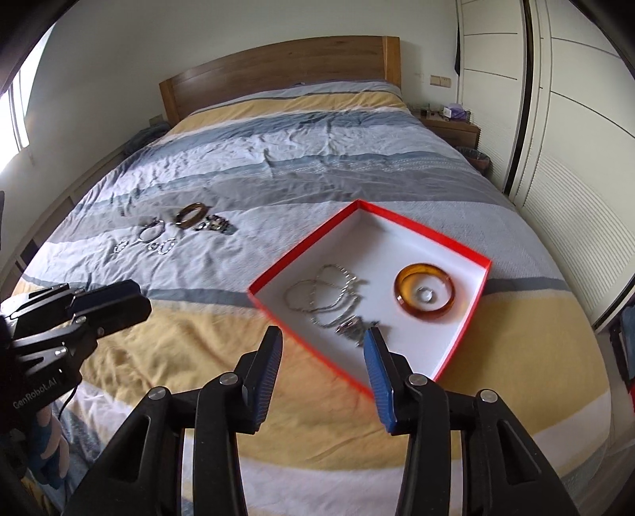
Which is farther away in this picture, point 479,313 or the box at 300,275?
The box at 300,275, by depth.
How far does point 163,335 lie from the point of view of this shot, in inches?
Its depth is about 10.2 in.
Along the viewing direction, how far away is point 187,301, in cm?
29.3 cm, roughly.
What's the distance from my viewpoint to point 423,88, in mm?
1335 mm.
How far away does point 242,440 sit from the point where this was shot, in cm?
The depth is 17.5 cm.
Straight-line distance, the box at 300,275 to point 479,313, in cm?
About 22.0 cm.
